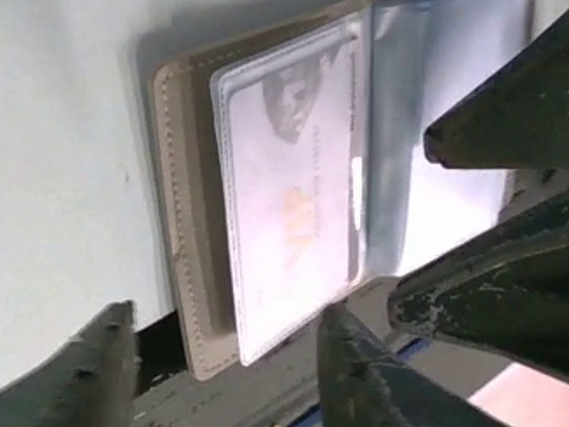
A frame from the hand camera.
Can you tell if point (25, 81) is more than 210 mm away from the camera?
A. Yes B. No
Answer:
B
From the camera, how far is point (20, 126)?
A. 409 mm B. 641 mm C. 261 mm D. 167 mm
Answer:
D
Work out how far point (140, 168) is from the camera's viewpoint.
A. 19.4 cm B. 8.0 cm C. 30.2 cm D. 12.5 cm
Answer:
A
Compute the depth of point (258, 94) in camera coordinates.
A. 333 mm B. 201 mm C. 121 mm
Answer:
B
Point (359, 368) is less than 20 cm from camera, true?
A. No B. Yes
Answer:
B
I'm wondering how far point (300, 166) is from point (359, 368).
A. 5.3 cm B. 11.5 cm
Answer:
B
